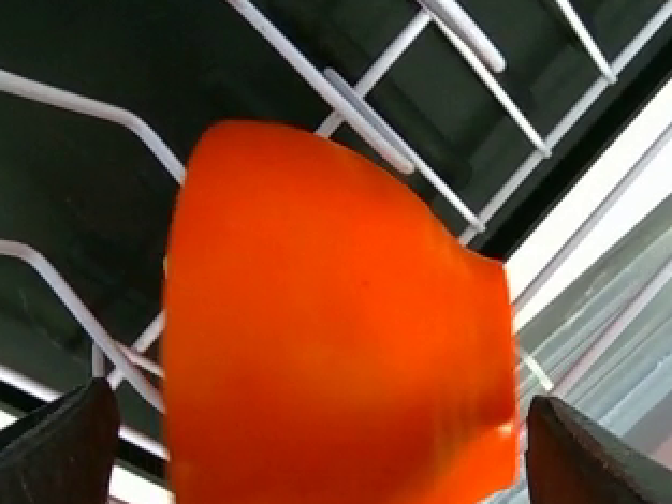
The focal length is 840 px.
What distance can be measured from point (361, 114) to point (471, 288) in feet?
0.274

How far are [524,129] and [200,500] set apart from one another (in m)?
0.170

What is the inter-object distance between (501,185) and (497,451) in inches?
5.75

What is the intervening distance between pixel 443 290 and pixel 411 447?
3.0 cm

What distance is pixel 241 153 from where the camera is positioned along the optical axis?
0.155m

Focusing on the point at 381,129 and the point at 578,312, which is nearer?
the point at 381,129

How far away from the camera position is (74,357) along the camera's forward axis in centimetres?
24.5

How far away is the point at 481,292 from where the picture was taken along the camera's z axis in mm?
159

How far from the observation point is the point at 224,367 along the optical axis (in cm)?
13.4

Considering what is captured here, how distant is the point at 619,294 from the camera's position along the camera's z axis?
37.5 cm

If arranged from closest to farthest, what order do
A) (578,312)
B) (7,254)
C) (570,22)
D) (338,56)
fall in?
(7,254) → (338,56) → (570,22) → (578,312)

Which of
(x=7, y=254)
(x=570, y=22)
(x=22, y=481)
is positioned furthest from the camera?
(x=570, y=22)

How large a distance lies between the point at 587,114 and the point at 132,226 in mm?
147

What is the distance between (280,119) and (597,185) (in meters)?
0.153

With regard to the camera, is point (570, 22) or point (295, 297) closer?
point (295, 297)

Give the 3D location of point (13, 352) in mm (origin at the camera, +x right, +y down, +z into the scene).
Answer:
(-91, 29, 237)

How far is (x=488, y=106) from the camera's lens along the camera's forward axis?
271 millimetres

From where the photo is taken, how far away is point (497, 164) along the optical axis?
280 mm

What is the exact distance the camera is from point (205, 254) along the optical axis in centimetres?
14.1

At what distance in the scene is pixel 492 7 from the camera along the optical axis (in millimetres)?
259

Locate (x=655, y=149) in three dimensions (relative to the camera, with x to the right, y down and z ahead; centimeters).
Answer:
(8.9, -2.9, 23.4)

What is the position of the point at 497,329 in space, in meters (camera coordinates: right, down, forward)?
(0.030, 0.015, 0.157)
